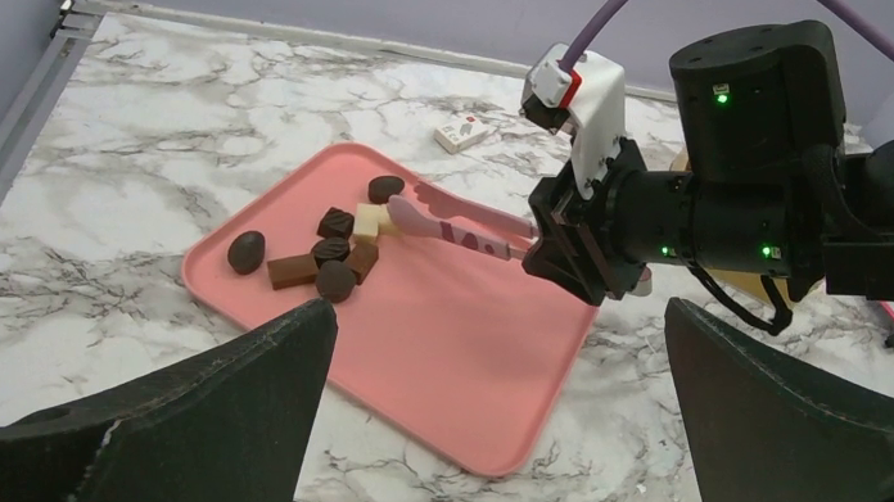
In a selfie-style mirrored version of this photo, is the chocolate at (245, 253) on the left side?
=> no
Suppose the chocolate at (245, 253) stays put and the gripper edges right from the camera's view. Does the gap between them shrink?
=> no
